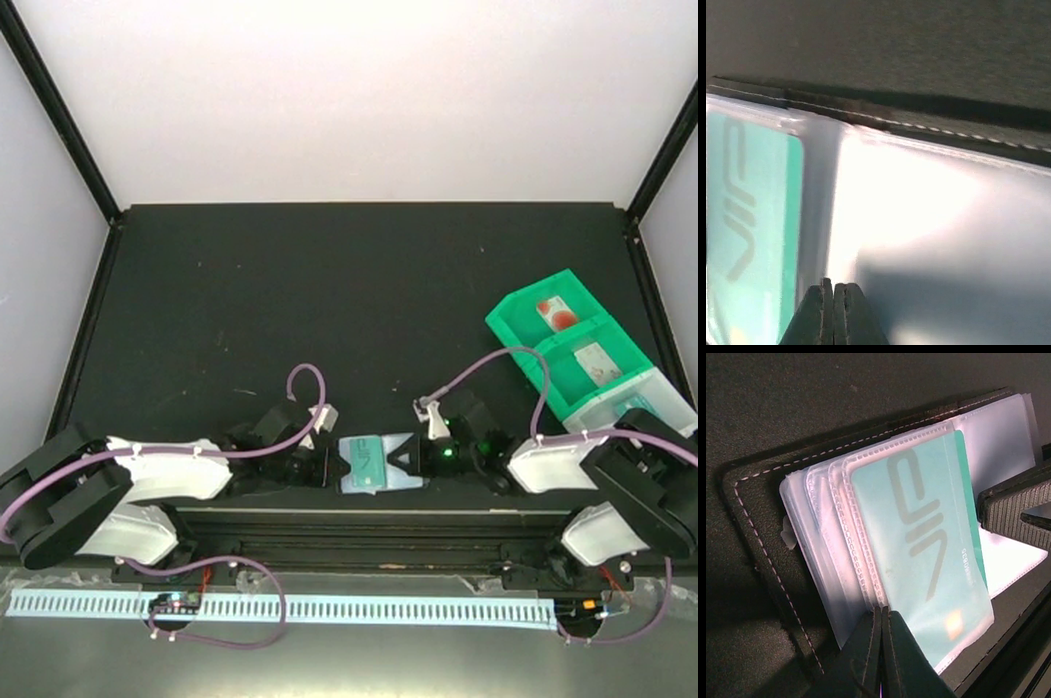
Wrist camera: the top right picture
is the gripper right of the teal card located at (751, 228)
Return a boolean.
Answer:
true
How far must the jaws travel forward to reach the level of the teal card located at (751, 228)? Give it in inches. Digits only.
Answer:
1.0
